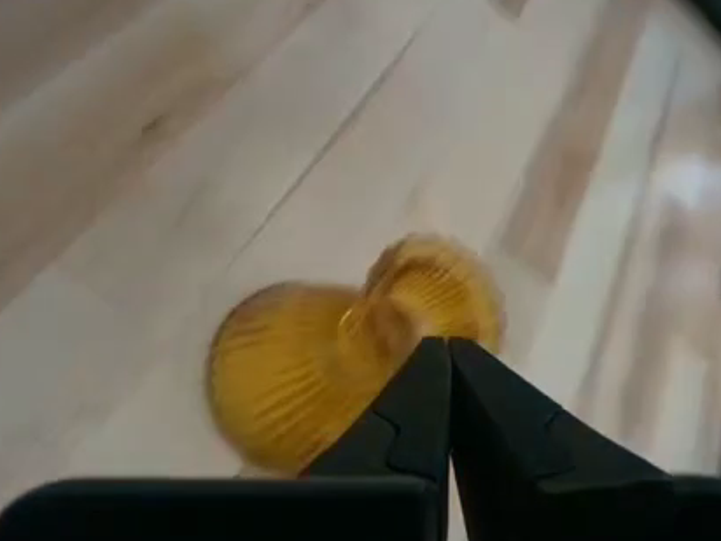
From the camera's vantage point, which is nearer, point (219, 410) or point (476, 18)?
point (219, 410)

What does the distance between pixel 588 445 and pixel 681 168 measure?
0.41m

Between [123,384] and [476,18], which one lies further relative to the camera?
[476,18]

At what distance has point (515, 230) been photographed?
302mm

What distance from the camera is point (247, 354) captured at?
0.679 ft

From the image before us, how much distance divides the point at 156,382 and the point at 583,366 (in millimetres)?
209

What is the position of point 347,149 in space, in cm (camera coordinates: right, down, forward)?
(-0.6, -5.7, 26.9)

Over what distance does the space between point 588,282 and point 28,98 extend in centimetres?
27.9

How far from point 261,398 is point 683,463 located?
243mm

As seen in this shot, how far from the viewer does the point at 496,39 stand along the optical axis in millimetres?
352

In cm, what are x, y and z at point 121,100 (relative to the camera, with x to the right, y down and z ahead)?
(-9.2, -6.6, 22.6)

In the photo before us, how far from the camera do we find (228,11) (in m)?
0.26

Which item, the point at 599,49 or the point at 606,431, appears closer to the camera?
the point at 606,431

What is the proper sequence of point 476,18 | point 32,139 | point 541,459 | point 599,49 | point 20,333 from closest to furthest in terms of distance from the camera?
point 541,459, point 20,333, point 32,139, point 476,18, point 599,49

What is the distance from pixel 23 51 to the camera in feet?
0.70

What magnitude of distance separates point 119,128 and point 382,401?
187 millimetres

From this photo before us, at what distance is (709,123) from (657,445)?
296mm

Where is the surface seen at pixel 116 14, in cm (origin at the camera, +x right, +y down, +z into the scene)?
(-9.9, -10.5, 23.7)

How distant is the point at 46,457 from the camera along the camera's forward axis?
0.18 metres

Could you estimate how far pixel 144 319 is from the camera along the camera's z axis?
7.98 inches

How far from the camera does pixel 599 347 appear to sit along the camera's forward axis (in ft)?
0.99

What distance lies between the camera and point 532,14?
0.38m

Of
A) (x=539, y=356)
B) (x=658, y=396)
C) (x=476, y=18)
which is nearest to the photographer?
(x=539, y=356)
